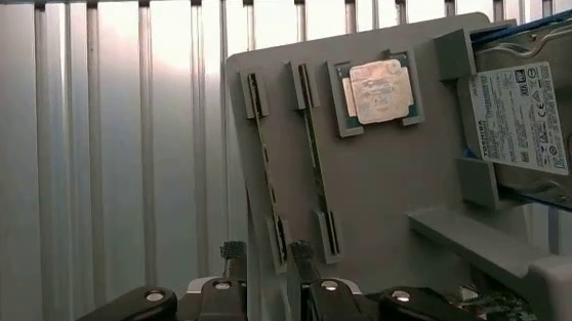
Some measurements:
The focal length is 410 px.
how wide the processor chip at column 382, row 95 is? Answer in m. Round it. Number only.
0.04
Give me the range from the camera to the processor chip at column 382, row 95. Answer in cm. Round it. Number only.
29
